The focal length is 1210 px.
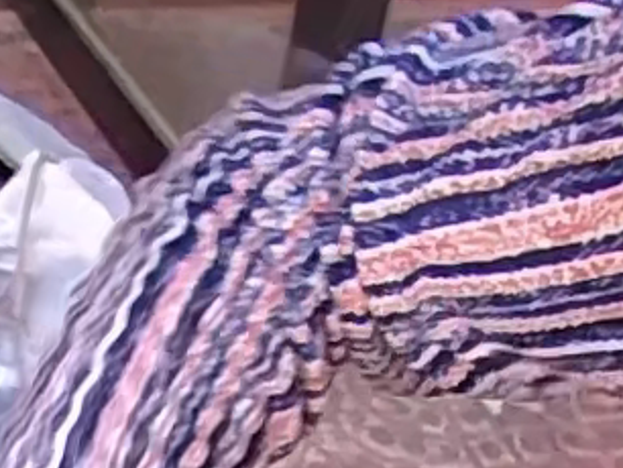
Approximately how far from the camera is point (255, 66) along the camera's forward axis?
159.8cm

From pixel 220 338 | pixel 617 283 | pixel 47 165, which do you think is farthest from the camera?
pixel 47 165

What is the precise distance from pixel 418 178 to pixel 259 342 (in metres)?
0.06

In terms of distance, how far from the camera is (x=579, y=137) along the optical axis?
0.26m

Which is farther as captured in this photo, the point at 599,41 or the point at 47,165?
the point at 47,165

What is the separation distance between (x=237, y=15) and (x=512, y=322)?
4.767 ft

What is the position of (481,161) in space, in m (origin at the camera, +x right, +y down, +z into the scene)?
(0.037, -0.016, 0.271)

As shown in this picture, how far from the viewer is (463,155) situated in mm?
273

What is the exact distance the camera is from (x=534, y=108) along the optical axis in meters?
0.27

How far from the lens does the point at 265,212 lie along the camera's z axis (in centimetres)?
29.7

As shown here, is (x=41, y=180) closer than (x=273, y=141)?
No

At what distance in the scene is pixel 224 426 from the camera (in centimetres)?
28.7

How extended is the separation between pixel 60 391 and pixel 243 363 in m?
0.04

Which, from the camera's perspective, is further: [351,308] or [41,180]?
[41,180]

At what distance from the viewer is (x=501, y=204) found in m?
0.27

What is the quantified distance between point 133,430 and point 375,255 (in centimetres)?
7.0

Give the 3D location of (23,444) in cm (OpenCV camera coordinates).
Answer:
(-6.5, 4.8, 27.1)

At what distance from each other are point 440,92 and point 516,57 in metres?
0.02

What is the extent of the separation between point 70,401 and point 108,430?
1.2 centimetres

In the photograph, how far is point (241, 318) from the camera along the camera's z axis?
291mm

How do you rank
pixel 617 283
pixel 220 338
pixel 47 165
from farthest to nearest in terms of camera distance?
pixel 47 165 → pixel 220 338 → pixel 617 283

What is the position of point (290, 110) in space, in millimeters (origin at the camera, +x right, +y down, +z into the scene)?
(-6, -33, 325)

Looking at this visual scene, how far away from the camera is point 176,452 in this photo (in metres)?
0.28
